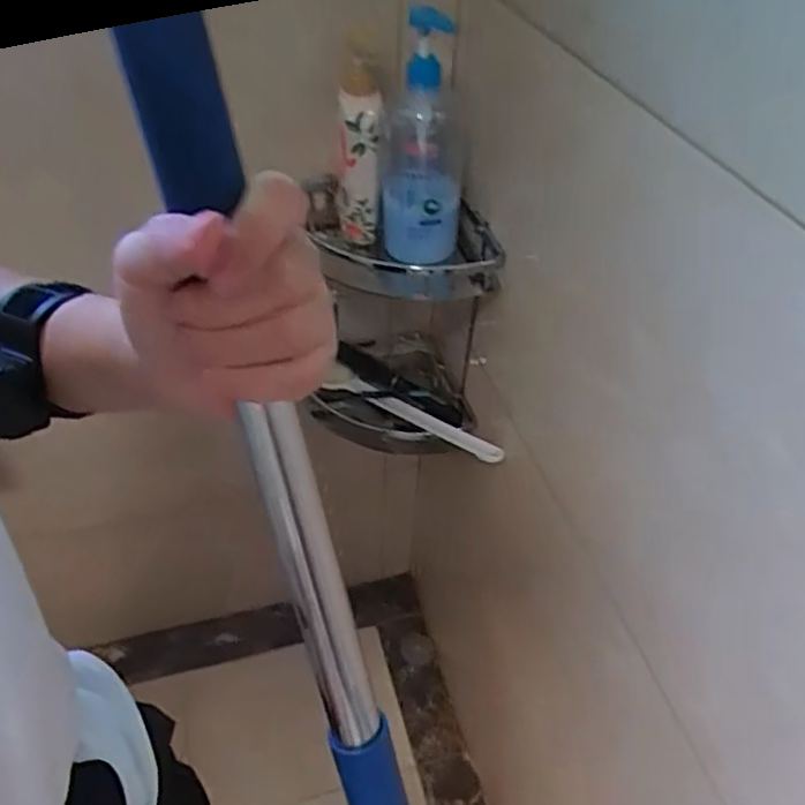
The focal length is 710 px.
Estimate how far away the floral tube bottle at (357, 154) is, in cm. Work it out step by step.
Edges: (360, 40), (360, 246)
Real size ~ 20.9 cm
Size in pixels = 246 - 40 = 206 px
Depth = focal length * real size / size in pixels = 710 * 20.9 / 206 = 72.0 cm
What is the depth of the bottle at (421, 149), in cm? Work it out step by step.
Edges: (428, 4), (415, 266)
Real size ~ 26.0 cm
Size in pixels = sqrt((428 - 415)**2 + (266 - 4)**2) = 262 px
Depth = focal length * real size / size in pixels = 710 * 26.0 / 262 = 70.5 cm
